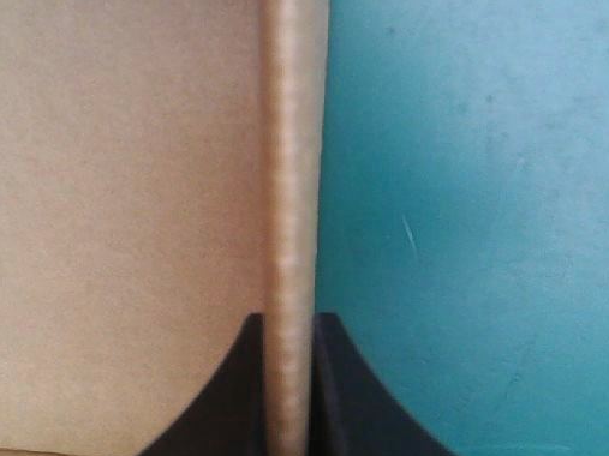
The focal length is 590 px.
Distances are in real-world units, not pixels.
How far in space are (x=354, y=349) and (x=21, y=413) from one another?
0.142 m

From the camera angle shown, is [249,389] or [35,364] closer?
[249,389]

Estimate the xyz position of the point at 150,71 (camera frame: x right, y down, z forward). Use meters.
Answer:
(-0.042, -0.043, 0.161)

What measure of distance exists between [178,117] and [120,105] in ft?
0.055

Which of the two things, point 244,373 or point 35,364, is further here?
point 35,364

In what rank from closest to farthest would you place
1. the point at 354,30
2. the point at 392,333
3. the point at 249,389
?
1. the point at 249,389
2. the point at 354,30
3. the point at 392,333

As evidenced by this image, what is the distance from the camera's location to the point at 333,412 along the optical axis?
3.32 inches

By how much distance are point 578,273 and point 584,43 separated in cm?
6.2

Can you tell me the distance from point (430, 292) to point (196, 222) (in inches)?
2.81

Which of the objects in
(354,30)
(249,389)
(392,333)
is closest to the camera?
(249,389)

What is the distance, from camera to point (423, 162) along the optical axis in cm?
16.6

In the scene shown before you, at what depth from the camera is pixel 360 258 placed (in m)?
0.176

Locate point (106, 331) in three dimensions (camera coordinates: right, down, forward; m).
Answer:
(-0.061, 0.032, 0.184)

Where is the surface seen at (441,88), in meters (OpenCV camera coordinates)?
(0.037, -0.038, 0.160)

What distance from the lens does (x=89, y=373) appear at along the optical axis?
18.8 cm

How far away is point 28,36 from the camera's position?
0.162 metres

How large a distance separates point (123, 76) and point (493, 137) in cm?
10.3

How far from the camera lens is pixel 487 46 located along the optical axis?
0.510ft

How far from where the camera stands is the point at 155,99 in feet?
0.534

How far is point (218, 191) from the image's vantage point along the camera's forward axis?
0.168 metres

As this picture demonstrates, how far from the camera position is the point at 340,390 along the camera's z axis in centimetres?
9.0

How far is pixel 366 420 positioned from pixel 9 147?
0.458 ft

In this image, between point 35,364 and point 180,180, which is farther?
point 35,364
